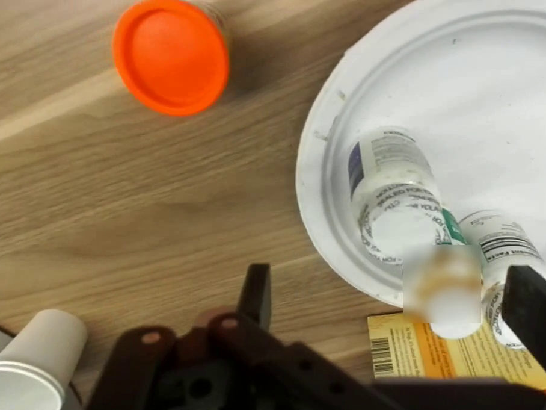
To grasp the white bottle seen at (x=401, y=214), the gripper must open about 4.3 centimeters.
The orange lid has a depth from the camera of 19.4 centimeters.
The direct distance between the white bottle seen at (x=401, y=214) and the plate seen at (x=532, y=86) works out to 12.1 centimeters.
